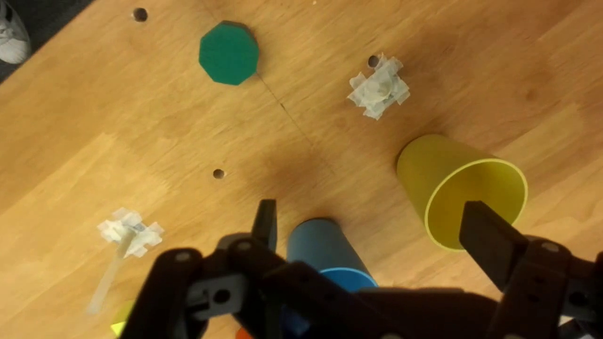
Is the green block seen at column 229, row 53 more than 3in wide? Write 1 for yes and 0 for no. 0
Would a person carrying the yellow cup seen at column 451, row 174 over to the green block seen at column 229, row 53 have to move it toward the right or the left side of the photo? left
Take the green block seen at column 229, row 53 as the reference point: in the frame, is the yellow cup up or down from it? down
